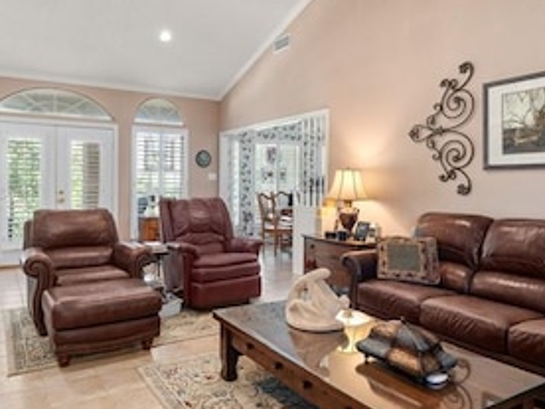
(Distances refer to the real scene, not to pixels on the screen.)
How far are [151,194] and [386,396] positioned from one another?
6169 mm

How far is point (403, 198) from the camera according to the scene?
455 cm

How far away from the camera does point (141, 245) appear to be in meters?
3.99

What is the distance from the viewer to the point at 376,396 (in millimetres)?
1795

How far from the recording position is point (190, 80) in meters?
7.16

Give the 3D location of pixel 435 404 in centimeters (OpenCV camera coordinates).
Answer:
(61, 76, 176)

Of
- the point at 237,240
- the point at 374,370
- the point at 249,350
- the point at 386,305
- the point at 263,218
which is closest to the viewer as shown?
the point at 374,370

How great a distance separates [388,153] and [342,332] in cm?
265

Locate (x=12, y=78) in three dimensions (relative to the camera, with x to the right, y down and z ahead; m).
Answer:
(-3.86, -1.87, 6.05)

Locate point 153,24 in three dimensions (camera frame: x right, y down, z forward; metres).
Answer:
(-1.63, -2.40, 5.59)

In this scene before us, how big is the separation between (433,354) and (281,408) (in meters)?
0.96

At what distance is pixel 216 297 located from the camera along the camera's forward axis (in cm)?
417

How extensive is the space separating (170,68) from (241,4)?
1739 millimetres

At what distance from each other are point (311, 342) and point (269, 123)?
464 centimetres

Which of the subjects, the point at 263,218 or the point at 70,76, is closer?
the point at 70,76

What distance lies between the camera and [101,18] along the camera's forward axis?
5.30 metres

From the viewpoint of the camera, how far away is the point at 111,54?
6.05m

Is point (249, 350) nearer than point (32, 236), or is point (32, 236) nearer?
point (249, 350)

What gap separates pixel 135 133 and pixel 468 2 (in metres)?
5.16

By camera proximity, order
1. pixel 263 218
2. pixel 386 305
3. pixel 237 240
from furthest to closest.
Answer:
pixel 263 218
pixel 237 240
pixel 386 305

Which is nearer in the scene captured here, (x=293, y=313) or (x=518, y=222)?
(x=293, y=313)

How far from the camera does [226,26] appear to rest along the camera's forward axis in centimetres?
593

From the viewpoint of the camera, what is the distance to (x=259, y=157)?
844 cm
